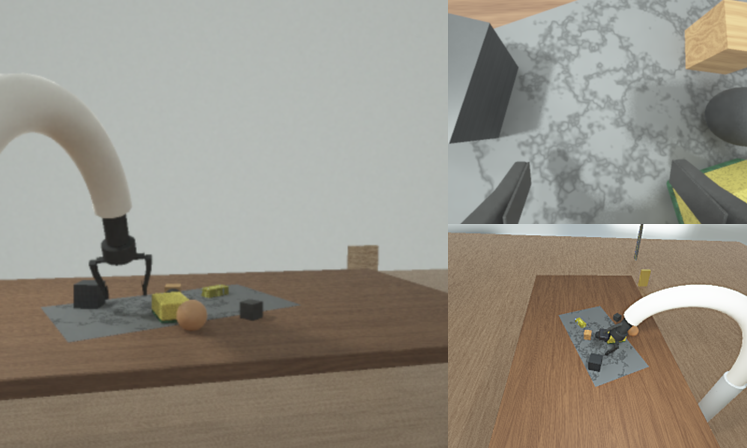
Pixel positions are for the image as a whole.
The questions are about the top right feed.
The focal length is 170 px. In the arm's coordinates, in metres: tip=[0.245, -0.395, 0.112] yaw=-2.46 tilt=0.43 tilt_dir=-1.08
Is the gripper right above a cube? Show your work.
Cube: pixel (728, 38)
Where the gripper would land: (589, 161)
Offset right in the image ≈ 0.084 m
Offset up in the image ≈ 0.077 m
Image right, in the arm's axes = (cos(yaw), sin(yaw)) = (cos(-2.46), sin(-2.46)) = (-0.777, -0.630)
Image up, in the arm's axes = (-sin(yaw), cos(yaw)) = (0.630, -0.777)
Move = offset right × image right + offset up × image up = 0.084 × (-0.777, -0.630) + 0.077 × (0.630, -0.777) = (-0.017, -0.113) m
Target = tip + move = (0.245, -0.395) + (-0.017, -0.113) = (0.228, -0.508) m
Distance to move = √((-0.017)² + (-0.113)²) = 0.114 m
Lined up (within 0.02 m)? 0.114 ≥ 0.02, so no
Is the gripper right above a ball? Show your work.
Ball: pixel (739, 116)
Where the gripper would land: (589, 161)
Offset right in the image ≈ 0.086 m
Offset up in the image ≈ 0.028 m
Image right, in the arm's axes = (cos(yaw), sin(yaw)) = (cos(-2.46), sin(-2.46)) = (-0.777, -0.630)
Image up, in the arm's axes = (-sin(yaw), cos(yaw)) = (0.630, -0.777)
Move = offset right × image right + offset up × image up = 0.086 × (-0.777, -0.630) + 0.028 × (0.630, -0.777) = (-0.049, -0.076) m
Target = tip + move = (0.245, -0.395) + (-0.049, -0.076) = (0.196, -0.471) m
Distance to move = √((-0.049)² + (-0.076)²) = 0.090 m
Lined up (within 0.02 m)? 0.090 ≥ 0.02, so no
